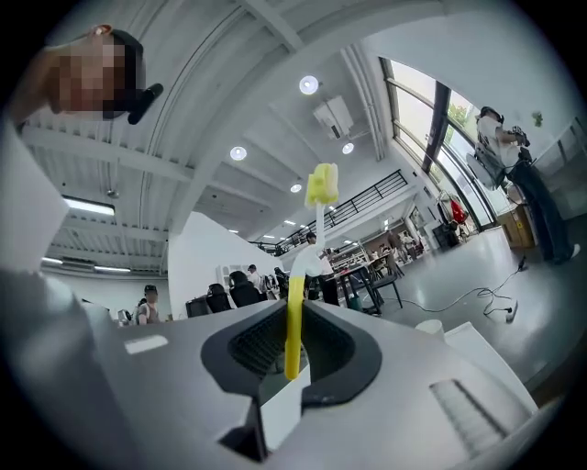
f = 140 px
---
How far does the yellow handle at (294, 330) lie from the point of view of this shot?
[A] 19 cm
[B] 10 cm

[B]

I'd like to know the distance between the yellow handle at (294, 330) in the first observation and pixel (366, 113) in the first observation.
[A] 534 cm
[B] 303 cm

[A]

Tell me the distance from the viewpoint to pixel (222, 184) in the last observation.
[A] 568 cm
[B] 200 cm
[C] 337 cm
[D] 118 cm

[A]

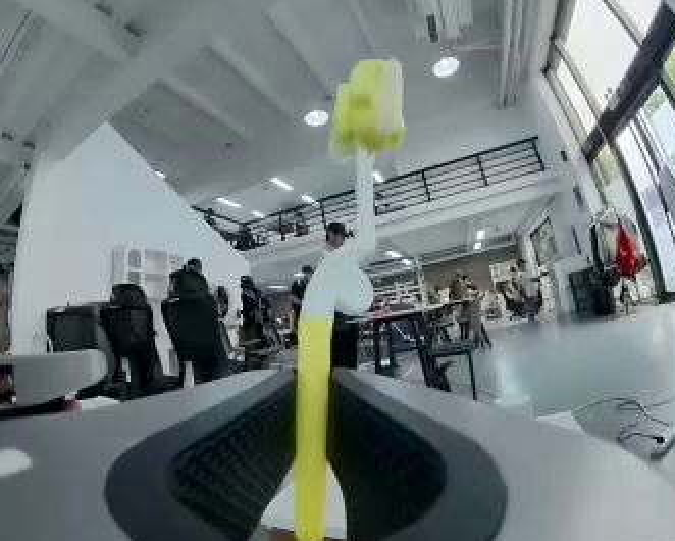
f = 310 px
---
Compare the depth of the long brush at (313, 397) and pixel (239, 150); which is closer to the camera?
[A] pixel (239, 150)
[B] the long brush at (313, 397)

[B]

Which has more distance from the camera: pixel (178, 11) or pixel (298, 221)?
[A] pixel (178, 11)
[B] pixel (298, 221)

[B]

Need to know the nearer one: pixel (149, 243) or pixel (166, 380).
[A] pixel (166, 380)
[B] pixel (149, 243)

[A]

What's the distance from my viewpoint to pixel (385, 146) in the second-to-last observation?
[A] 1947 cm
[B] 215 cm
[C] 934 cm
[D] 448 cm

[D]

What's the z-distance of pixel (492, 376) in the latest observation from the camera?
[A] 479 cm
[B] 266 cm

[B]

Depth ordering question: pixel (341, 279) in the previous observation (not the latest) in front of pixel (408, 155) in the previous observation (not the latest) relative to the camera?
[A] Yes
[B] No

[A]

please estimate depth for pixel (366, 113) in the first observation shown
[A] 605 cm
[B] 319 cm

[B]

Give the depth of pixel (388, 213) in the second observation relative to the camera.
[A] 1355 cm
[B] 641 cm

[B]

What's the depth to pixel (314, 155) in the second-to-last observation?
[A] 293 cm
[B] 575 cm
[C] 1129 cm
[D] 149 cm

[B]

